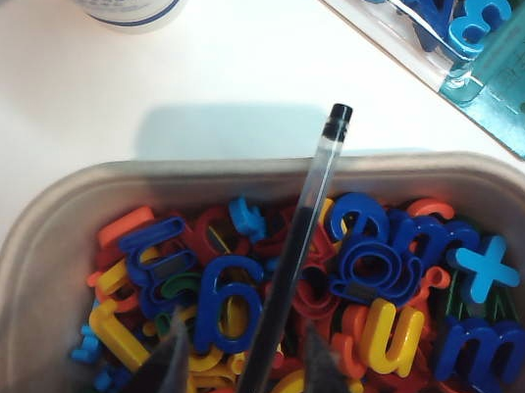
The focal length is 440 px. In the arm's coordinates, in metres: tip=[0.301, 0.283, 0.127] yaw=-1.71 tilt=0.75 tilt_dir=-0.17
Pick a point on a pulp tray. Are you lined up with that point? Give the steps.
Pulp tray: at (45, 221)
Going straight down, the gripper lands at: (256, 302)
Error right in the image ≈ -0.068 m
Error up in the image ≈ 0.026 m
Image right, in the arm's axes = (cos(yaw), sin(yaw)) = (cos(-1.71), sin(-1.71)) = (-0.139, -0.990)
Image up, in the arm's axes = (-sin(yaw), cos(yaw)) = (0.990, -0.139)
Move = error right × image right + error up × image up = -0.068 × (-0.139, -0.990) + 0.026 × (0.990, -0.139) = (0.035, 0.064) m
Goal = tip + move = (0.301, 0.283) + (0.035, 0.064) = (0.336, 0.347) m
Distance to move = √(0.035² + 0.064²) = 0.073 m
Lined up (within 0.02 m)? 0.073 ≥ 0.02, so no
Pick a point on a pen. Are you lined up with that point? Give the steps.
Pen: at (294, 255)
Going straight down, the gripper lands at: (256, 302)
Error right in the image ≈ 0.012 m
Error up in the image ≈ 0.017 m
Image right, in the arm's axes = (cos(yaw), sin(yaw)) = (cos(-1.71), sin(-1.71)) = (-0.139, -0.990)
Image up, in the arm's axes = (-sin(yaw), cos(yaw)) = (0.990, -0.139)
Move = error right × image right + error up × image up = 0.012 × (-0.139, -0.990) + 0.017 × (0.990, -0.139) = (0.015, -0.014) m
Goal = tip + move = (0.301, 0.283) + (0.015, -0.014) = (0.316, 0.269) m
Distance to move = √(0.015² + (-0.014)²) = 0.021 m
Lined up (within 0.02 m)? 0.021 ≥ 0.02, so no
